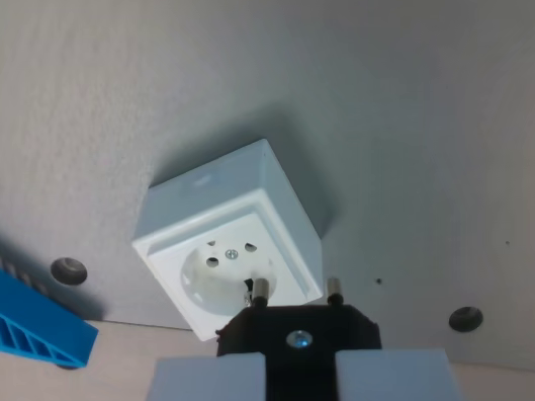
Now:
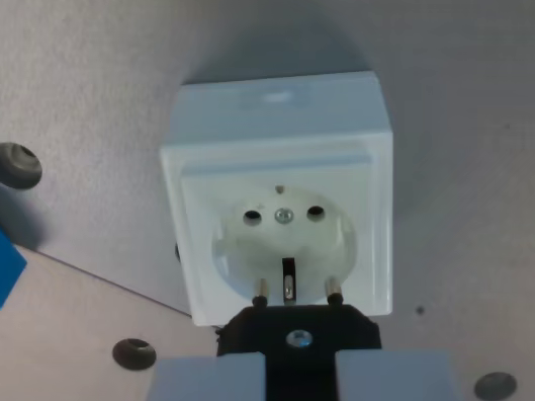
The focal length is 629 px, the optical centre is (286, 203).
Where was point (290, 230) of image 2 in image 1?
[240, 262]
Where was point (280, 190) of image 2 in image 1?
[212, 244]
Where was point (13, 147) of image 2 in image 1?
[65, 259]
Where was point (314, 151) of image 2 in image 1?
[221, 214]
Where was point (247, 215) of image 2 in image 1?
[209, 260]
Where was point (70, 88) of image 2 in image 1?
[82, 213]
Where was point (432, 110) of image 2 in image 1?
[314, 149]
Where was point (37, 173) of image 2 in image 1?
[85, 271]
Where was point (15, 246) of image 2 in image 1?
[86, 321]
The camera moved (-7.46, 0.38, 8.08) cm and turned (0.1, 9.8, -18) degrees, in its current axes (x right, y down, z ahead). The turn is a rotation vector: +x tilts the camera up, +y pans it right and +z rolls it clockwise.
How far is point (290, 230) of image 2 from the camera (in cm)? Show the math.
In image 1: (240, 262)
Lens distortion: small
Without the rotation = (240, 262) rotated by (-0.1, -9.8, 18) degrees = (114, 230)
Disparity in x = 114 - 290 = -176 px
Pixels from centre = 114 - 286 = -172 px
Depth = (focal length * move right - pixels from centre * move ahead) / disparity = (629 * (-7.46) - (-172) * 8.08) / (-176) = (-4692.34 - (-1389.76)) / (-176) = -3302.58 / (-176) = 18.8 cm
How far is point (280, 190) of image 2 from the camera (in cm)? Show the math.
In image 1: (212, 244)
Lens distortion: small
Without the rotation = (212, 244) rotated by (-0.1, -9.8, 18) degrees = (92, 204)
Disparity in x = 92 - 280 = -188 px
Pixels from centre = 92 - 286 = -194 px
Depth = (focal length * move right - pixels from centre * move ahead) / disparity = (629 * (-7.46) - (-194) * 8.08) / (-188) = (-4692.34 - (-1567.52)) / (-188) = -3124.82 / (-188) = 16.6 cm
